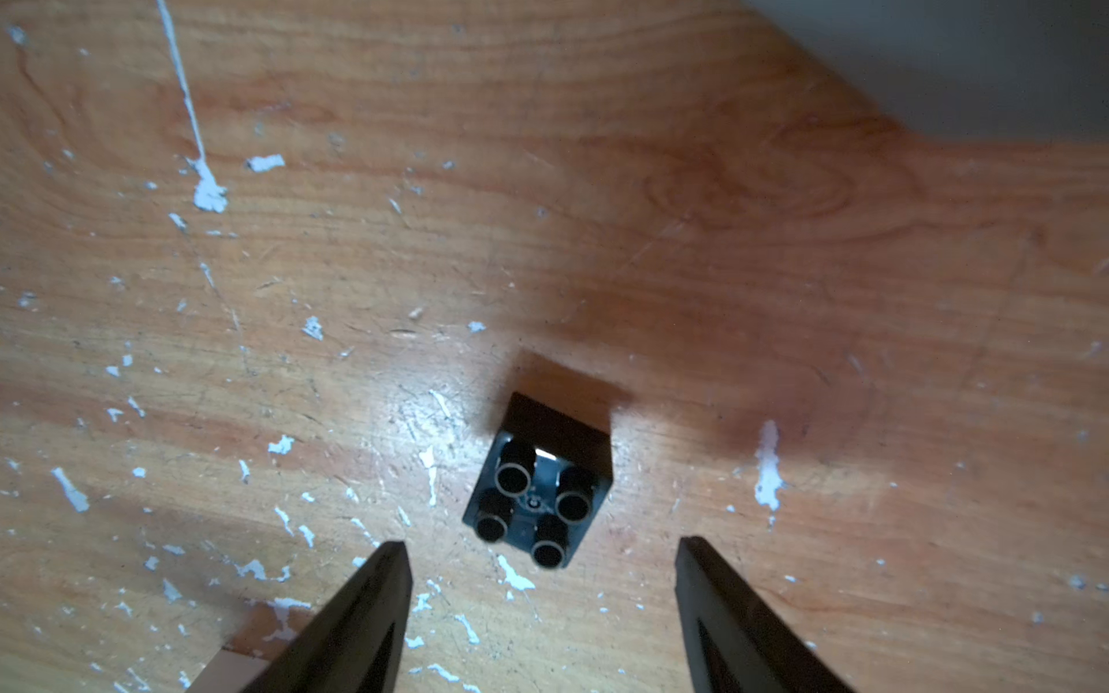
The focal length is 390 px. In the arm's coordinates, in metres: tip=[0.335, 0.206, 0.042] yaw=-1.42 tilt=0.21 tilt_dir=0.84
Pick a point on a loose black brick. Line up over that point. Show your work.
Loose black brick: pixel (539, 496)
Where the gripper would land: (549, 535)
Offset right in the picture: about -0.003 m
Offset up in the picture: about 0.009 m
Picture right, in the arm's axes = (cos(yaw), sin(yaw)) = (cos(-1.42), sin(-1.42)) = (0.150, -0.989)
Picture up, in the arm's axes = (-sin(yaw), cos(yaw)) = (0.989, 0.150)
Move = offset right * picture right + offset up * picture up = -0.003 * (0.150, -0.989) + 0.009 * (0.989, 0.150) = (0.008, 0.004) m
Goal = tip + move = (0.335, 0.206) + (0.008, 0.004) = (0.343, 0.210) m
Length of the move = sqrt(0.008^2 + 0.004^2) = 0.009 m
Lined up already (within 0.02 m)? 0.009 < 0.02, so yes
